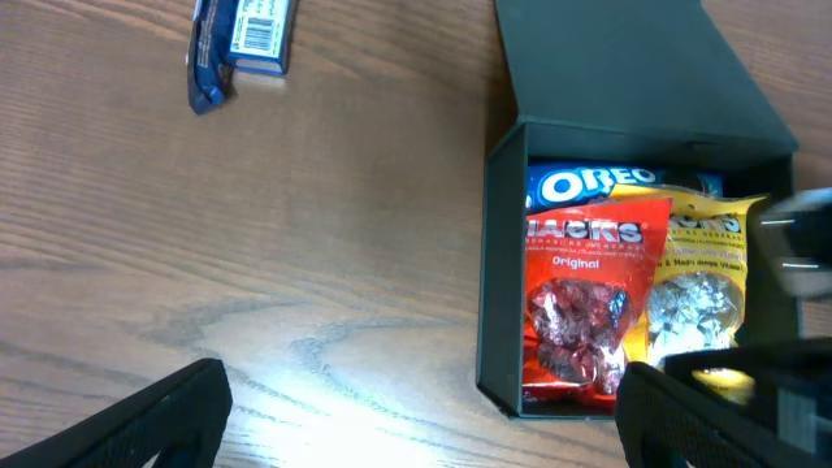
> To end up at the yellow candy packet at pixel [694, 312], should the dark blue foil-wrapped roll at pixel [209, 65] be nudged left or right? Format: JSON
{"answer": "right"}
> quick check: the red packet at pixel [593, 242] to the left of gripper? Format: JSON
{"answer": false}
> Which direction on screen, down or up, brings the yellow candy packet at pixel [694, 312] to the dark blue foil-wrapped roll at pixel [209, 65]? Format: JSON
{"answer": "up"}
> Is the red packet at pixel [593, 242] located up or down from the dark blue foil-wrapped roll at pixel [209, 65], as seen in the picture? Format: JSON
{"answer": "down"}
